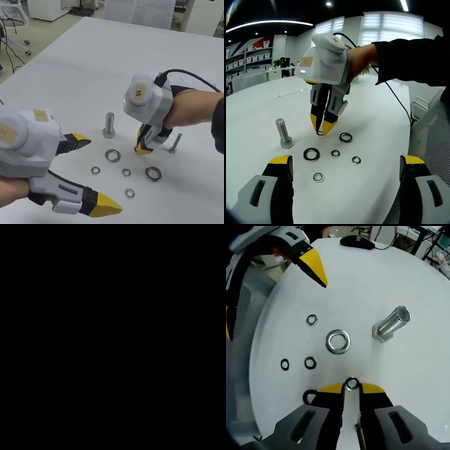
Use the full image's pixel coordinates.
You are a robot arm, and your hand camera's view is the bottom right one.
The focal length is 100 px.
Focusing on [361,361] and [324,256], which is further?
[324,256]

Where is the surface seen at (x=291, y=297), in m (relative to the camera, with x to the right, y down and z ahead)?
(-0.094, -0.079, 0.169)

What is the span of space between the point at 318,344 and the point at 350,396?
8.9cm

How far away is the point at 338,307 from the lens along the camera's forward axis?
6.12 inches

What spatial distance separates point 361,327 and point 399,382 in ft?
0.350

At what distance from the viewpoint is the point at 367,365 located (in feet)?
0.434

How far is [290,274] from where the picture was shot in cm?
19.1

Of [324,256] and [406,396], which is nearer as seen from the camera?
[406,396]

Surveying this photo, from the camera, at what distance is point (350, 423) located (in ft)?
0.368

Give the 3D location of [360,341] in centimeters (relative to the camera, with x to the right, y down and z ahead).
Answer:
(3.3, 0.4, 14.1)

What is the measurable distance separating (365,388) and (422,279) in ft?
1.047

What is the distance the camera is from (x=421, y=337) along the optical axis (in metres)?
0.134

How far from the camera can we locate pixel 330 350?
0.140 m

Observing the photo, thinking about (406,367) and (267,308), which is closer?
(406,367)

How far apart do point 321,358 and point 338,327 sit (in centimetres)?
5.2

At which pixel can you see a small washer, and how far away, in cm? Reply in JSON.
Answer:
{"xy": [351, 383], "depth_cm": 12.8}

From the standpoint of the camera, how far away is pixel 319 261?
81 millimetres

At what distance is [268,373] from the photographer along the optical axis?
139 millimetres
